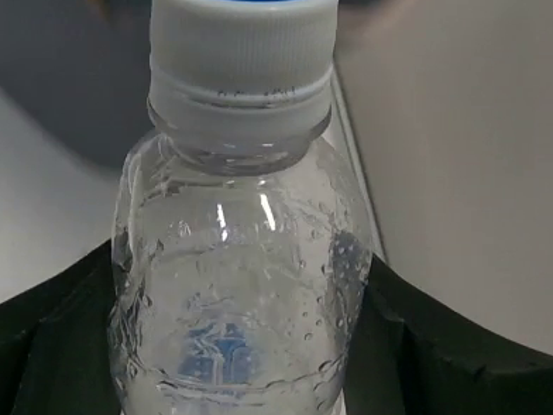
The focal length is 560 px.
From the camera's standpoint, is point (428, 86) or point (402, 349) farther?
point (428, 86)

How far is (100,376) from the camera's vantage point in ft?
0.368

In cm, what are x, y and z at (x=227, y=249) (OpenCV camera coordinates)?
(-0.9, 0.8, 10.4)

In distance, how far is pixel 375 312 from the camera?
9.3 cm

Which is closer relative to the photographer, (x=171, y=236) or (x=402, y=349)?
(x=402, y=349)

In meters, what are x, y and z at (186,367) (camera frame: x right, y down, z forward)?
(-0.017, 0.031, 0.108)

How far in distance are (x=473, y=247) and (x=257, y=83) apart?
1.734 ft

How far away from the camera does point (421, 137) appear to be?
61.7 centimetres

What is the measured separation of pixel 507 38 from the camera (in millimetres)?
524

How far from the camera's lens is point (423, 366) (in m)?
0.067

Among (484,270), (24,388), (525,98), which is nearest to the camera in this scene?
(24,388)

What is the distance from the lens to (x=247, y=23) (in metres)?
0.084

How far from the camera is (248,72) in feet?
0.290

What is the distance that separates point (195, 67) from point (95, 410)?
69 millimetres

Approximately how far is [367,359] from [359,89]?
62.1cm

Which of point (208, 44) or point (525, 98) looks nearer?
point (208, 44)

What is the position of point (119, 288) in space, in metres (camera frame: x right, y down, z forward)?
(-0.032, 0.016, 0.111)

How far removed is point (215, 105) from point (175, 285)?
0.035 meters

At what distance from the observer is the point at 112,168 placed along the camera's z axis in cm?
48.6

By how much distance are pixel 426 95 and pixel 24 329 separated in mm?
581

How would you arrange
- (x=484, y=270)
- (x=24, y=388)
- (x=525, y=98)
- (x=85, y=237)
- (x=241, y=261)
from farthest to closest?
(x=484, y=270)
(x=525, y=98)
(x=85, y=237)
(x=241, y=261)
(x=24, y=388)

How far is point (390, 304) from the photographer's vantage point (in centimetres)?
9.5
